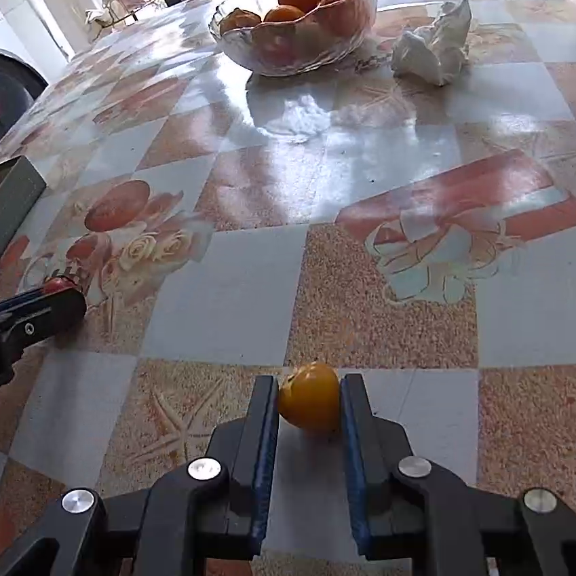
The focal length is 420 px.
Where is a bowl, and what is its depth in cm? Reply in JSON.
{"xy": [317, 39], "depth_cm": 22.7}
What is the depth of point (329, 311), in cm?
14.9
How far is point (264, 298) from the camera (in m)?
0.161
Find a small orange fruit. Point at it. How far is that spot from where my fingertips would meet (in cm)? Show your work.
Where the fingertips would meet: at (308, 399), depth ≈ 12.9 cm
Small orange fruit: at (306, 395), depth ≈ 10.9 cm
Forward = object depth - fingertip depth = 10.9 - 12.9 = -2.0 cm
Right of the fingertips ≈ -0.1 cm
Down from the fingertips ≈ -0.7 cm
Total distance = √(forward² + right² + down²) = √((-2.0)² + (-0.1)² + (-0.7)²) = 2.1 cm
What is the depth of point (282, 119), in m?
0.230
